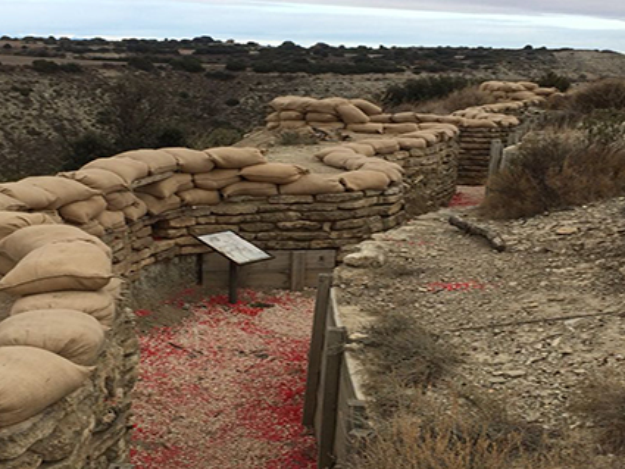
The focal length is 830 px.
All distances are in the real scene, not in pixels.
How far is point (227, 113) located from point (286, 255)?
26099mm

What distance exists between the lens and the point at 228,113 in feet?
116

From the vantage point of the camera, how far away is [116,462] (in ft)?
16.3

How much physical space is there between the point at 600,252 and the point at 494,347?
2.23 m

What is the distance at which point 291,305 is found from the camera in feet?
31.0

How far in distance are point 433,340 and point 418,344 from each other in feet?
0.80

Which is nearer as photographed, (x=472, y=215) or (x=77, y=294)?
(x=77, y=294)

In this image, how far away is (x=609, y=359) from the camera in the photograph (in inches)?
210

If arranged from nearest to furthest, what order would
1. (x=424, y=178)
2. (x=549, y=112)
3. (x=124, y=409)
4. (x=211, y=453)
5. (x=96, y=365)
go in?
(x=96, y=365), (x=124, y=409), (x=211, y=453), (x=424, y=178), (x=549, y=112)

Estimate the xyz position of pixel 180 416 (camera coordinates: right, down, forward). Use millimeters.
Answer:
(-1082, 1485, 6740)

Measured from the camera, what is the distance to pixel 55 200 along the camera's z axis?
24.0ft

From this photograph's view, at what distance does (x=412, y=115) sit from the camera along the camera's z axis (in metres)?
15.6

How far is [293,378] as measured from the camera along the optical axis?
7.57 meters

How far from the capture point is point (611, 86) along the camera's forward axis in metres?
16.7

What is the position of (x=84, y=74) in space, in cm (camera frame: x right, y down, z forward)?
(-1053, -740, 3795)

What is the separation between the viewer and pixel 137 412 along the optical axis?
22.2ft

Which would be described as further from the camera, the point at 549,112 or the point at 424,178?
the point at 549,112

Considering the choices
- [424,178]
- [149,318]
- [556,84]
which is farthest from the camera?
[556,84]

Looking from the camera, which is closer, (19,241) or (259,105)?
(19,241)

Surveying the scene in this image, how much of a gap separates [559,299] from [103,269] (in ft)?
11.9

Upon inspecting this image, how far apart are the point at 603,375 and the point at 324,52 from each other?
59.0 m

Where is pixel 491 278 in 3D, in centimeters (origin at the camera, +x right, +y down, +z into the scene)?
(160, 39, 750)

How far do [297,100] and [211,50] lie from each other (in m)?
47.7
